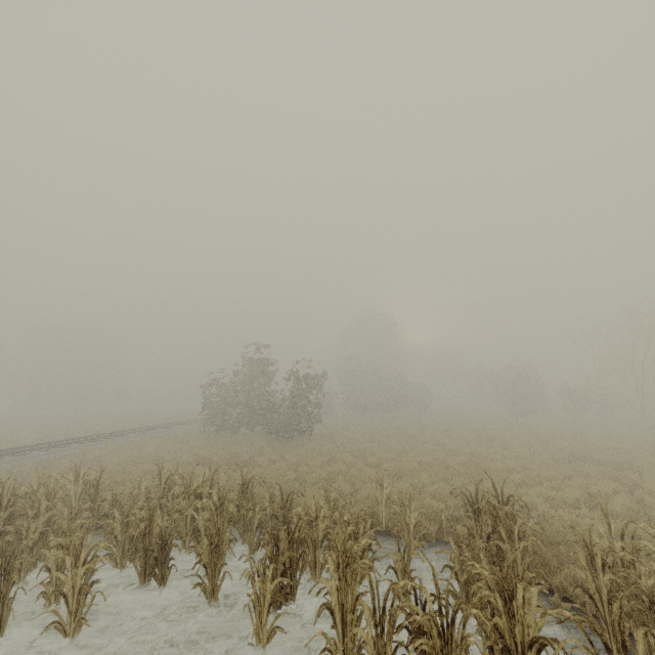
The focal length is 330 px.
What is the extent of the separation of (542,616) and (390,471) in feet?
32.4

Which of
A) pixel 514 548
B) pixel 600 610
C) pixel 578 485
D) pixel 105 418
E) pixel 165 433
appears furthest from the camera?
pixel 105 418

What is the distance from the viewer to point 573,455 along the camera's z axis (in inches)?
607

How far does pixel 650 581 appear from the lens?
4617 millimetres

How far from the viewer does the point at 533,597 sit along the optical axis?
398cm

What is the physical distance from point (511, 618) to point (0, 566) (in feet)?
25.3

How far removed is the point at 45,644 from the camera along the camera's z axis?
210 inches

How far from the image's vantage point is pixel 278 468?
1443 cm

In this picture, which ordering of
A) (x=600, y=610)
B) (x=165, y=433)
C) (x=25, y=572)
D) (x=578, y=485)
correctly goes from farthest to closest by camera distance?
(x=165, y=433) → (x=578, y=485) → (x=25, y=572) → (x=600, y=610)

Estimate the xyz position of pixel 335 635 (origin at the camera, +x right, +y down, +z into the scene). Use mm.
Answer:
(127, 5080, 5410)

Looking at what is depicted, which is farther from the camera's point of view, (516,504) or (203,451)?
(203,451)

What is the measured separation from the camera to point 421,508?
9.04 m

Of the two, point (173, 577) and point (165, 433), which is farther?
point (165, 433)

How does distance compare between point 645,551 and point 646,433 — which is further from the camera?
point 646,433

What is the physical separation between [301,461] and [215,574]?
951 cm

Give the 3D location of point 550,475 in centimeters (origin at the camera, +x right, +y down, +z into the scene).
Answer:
(870, 578, 1280)

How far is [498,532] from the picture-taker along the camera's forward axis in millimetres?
6227

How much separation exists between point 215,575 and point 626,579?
6849 mm
